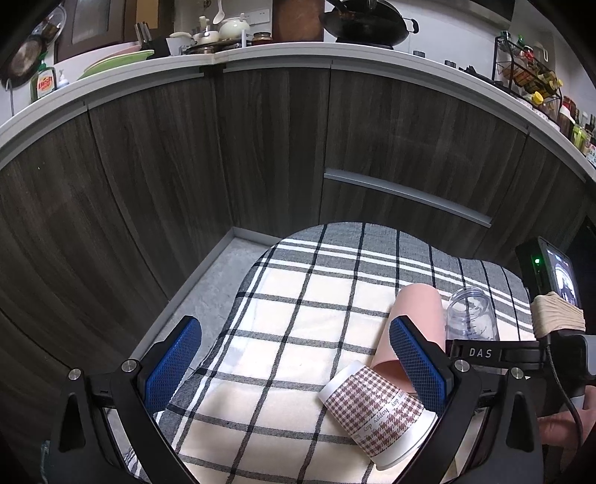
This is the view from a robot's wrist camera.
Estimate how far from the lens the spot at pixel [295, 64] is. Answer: 46.6 cm
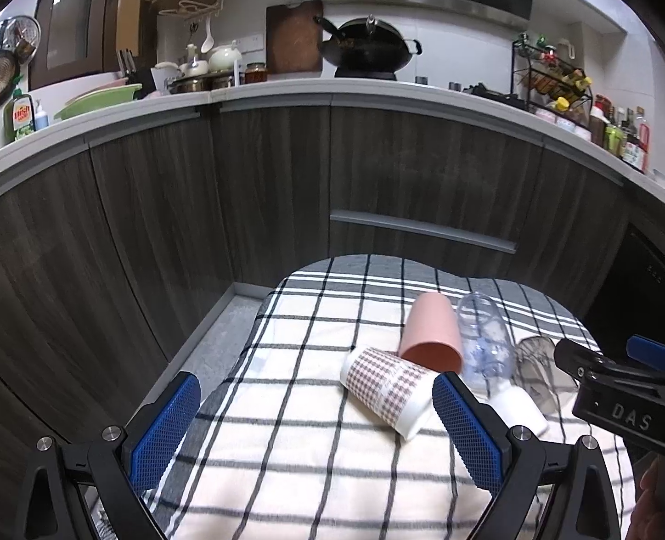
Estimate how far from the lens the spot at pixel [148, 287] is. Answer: 62.2 cm
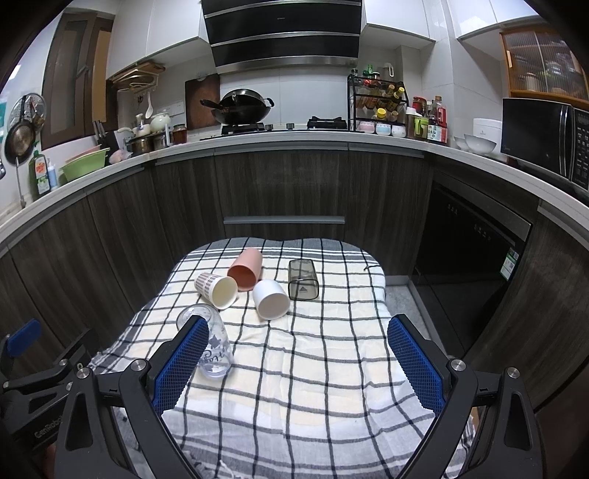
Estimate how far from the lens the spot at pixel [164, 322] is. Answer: 42.4 cm
